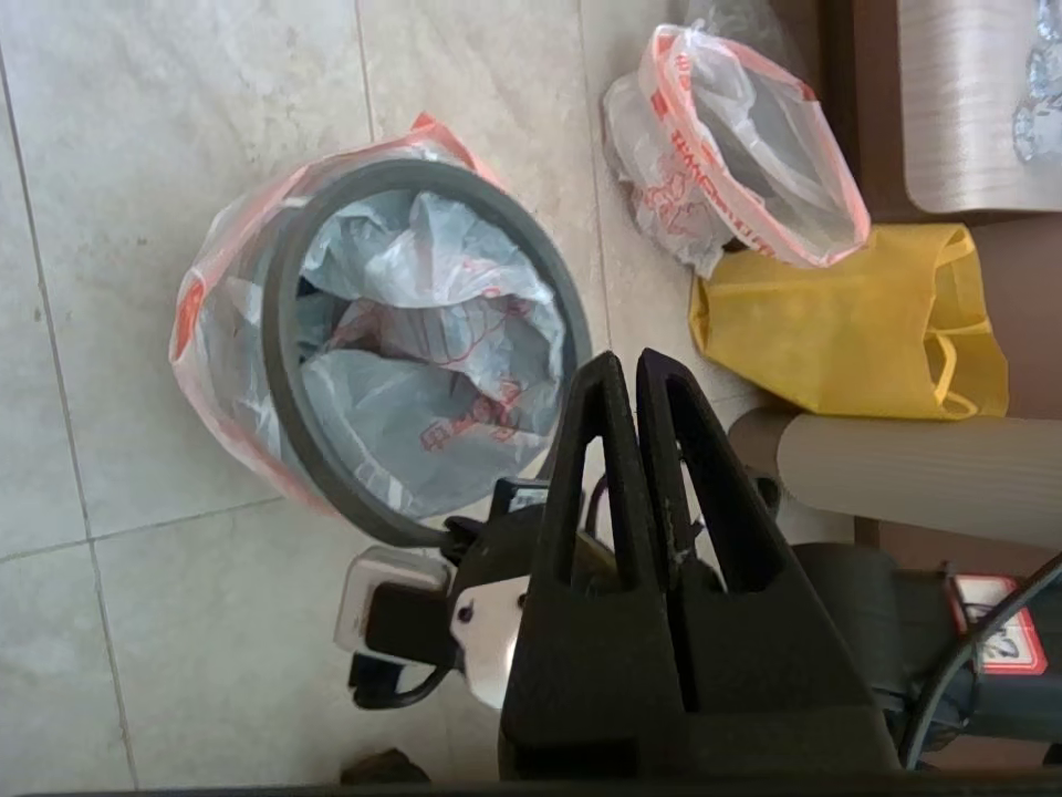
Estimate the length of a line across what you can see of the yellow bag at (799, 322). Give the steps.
Actual size ≈ 37.8 cm
Opposite edges: (689, 322), (989, 322)
Size in the image = 989 - 689 = 300 px
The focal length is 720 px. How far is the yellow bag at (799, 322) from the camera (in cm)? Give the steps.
Depth = focal length × actual size / size in the image = 720 × 37.8 / 300 = 90.7 cm
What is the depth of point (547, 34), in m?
0.897
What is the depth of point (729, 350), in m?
1.014
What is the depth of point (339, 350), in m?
0.559
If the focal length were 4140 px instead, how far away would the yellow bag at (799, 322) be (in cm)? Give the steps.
Depth = focal length × actual size / size in the image = 4140 × 37.8 / 300 = 521.6 cm
